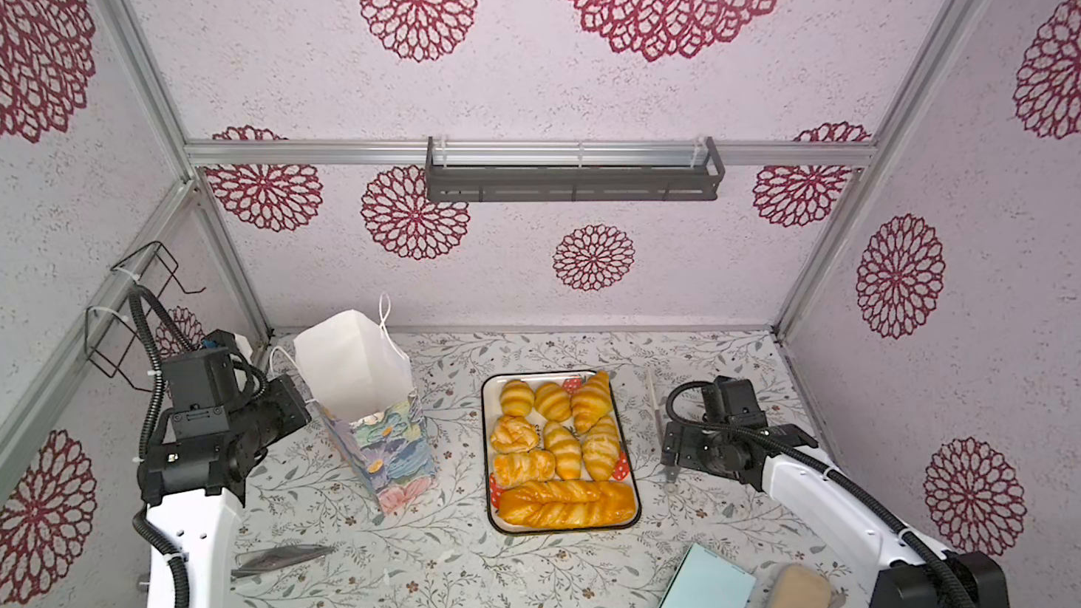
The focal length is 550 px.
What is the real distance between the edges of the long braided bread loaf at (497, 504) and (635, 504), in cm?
23.4
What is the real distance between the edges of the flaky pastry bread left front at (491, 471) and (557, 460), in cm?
11.6
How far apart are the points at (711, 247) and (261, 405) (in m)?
0.920
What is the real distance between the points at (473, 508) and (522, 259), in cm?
52.1
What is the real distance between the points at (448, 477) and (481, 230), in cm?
49.0
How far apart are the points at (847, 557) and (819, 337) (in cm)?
80.3
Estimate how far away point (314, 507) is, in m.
0.972
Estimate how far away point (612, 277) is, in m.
1.194
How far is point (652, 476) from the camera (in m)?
1.011
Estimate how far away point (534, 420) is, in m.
1.082
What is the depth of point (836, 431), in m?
1.119
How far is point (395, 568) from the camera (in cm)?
90.1
